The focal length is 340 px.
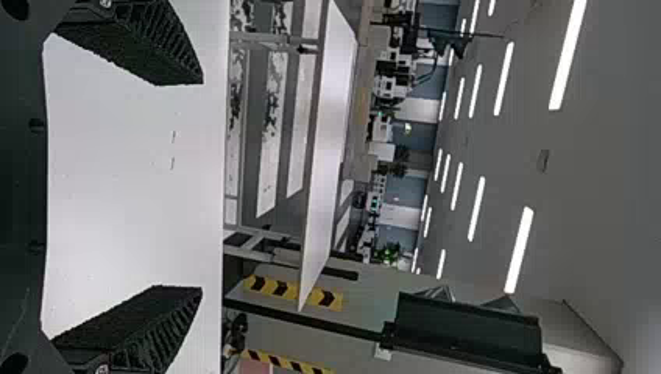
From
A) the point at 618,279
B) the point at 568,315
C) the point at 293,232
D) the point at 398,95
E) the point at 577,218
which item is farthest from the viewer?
the point at 398,95

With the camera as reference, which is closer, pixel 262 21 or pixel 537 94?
pixel 262 21

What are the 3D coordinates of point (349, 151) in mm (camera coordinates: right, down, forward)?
(392, -681, 6879)

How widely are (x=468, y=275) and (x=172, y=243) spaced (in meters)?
6.648

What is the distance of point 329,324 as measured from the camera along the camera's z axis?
1.780 m

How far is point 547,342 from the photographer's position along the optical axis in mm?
2351

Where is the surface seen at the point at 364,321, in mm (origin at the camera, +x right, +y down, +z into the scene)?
(254, 1040, 2568)

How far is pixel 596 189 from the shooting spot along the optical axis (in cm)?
281.7

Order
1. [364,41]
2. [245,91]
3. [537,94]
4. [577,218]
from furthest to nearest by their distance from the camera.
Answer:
[364,41] → [537,94] → [577,218] → [245,91]

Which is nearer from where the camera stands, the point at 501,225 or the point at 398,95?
the point at 501,225

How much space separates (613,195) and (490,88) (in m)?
4.961

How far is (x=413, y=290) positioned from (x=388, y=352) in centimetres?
61.3

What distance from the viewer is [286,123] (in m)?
3.094

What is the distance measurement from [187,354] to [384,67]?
926.7cm

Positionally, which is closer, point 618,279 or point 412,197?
point 618,279

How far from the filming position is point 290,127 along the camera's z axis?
3230 mm

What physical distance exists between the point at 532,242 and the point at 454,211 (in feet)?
15.519

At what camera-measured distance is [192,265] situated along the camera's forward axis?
1.794 feet

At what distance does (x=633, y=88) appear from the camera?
2554 mm

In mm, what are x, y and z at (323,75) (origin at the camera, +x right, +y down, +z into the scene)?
(-25, -385, 1183)

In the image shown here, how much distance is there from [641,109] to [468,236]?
4670mm

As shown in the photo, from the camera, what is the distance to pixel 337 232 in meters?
7.544

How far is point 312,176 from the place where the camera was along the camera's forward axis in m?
1.253
